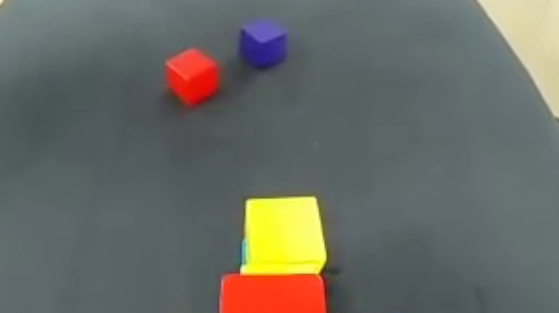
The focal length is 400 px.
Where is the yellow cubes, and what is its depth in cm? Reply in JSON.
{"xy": [284, 235], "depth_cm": 15.7}
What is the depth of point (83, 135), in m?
0.28
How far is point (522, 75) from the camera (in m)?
0.40
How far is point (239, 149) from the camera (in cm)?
28.9
